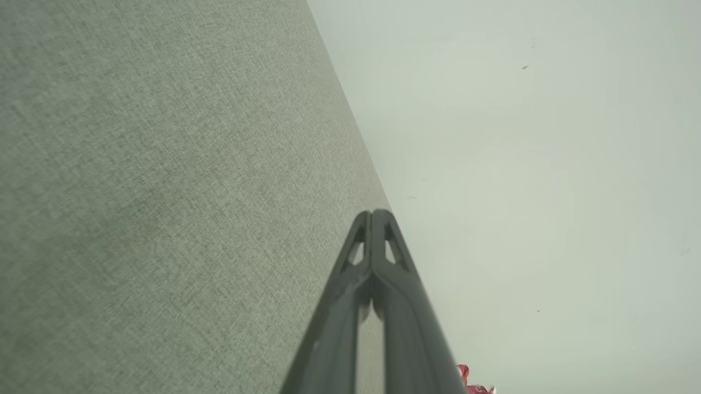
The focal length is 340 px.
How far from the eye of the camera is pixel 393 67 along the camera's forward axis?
0.51 m

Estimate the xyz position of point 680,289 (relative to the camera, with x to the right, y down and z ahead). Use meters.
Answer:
(0.586, 0.165, 0.537)

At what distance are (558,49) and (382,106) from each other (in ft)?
0.84

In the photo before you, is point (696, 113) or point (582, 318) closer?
point (696, 113)

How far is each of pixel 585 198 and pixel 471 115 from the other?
0.762 feet

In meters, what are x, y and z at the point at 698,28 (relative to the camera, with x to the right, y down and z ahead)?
(0.440, -0.215, 0.386)

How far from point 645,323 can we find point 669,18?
52.3 centimetres

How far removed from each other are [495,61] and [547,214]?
0.26 m

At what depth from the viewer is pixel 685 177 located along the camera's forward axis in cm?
46.4

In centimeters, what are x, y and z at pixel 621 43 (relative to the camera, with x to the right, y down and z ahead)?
(36.0, -20.5, 42.3)

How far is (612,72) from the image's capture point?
43.8 centimetres

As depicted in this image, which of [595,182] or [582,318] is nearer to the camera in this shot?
[595,182]

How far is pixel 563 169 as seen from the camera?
505 millimetres

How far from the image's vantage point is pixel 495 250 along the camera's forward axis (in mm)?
588

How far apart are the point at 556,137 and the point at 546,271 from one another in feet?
0.82

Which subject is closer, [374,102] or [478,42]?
[478,42]

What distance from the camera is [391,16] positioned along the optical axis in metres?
0.48

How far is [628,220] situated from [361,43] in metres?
0.51

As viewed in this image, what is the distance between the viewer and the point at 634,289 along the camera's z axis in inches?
21.97

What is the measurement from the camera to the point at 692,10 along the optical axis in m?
0.38

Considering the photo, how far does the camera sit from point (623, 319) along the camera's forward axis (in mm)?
584
